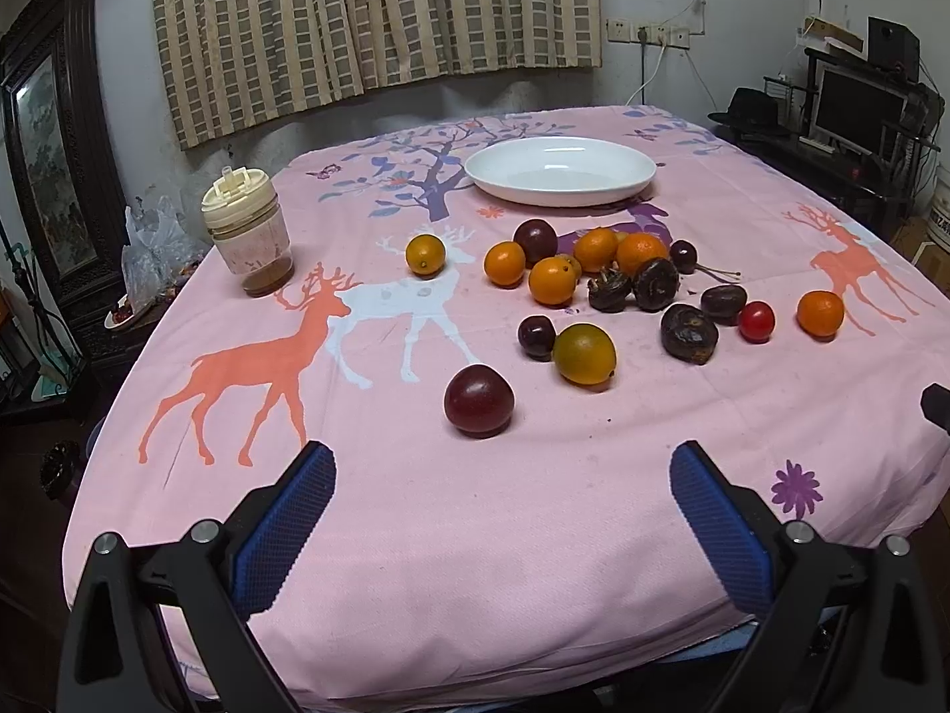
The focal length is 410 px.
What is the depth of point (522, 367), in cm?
27.4
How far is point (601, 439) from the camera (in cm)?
21.4
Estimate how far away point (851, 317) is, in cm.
27.2
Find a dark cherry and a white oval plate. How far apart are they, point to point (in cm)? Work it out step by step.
Dark cherry: pixel (534, 330), depth ≈ 26.9 cm
White oval plate: pixel (538, 171), depth ≈ 55.7 cm
Difference across the image ≈ 23.2 cm
Depth difference = 55.7 - 26.9 = 28.8 cm
Total distance = sqrt(difference across the image^2 + depth difference^2) = sqrt(23.2^2 + 28.8^2) = 37.0 cm
